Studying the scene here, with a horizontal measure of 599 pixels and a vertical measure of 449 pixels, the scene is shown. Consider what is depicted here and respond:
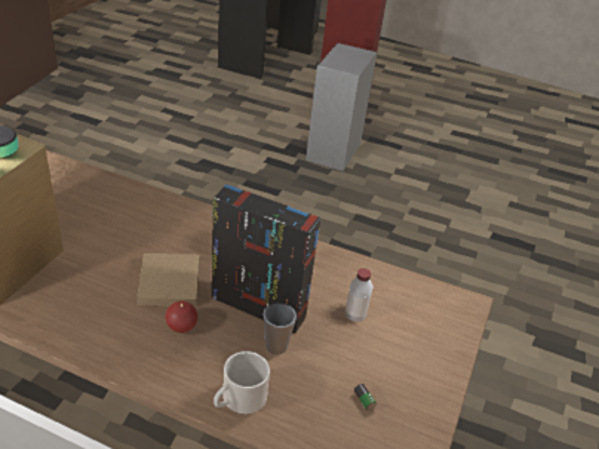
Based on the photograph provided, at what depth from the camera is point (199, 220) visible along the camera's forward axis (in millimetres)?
1835

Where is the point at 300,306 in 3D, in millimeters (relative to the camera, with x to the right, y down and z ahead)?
(-1, 179, 1507)

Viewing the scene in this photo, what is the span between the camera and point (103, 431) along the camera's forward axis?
2.11 metres

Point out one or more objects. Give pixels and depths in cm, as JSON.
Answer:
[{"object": "cup", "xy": [278, 334], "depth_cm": 145.1}, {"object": "bottle", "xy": [359, 295], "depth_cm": 155.3}]

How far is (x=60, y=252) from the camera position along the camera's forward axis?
1681mm

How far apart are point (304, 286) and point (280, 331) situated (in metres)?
0.11

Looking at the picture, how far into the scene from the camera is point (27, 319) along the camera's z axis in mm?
1508

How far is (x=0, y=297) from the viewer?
152.3cm

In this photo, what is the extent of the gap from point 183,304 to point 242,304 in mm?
147

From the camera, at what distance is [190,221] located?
71.92 inches

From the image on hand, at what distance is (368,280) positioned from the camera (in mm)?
1546

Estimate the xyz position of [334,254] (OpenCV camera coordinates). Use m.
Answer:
(0.086, 0.078, 1.780)

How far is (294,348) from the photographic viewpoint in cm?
152.3
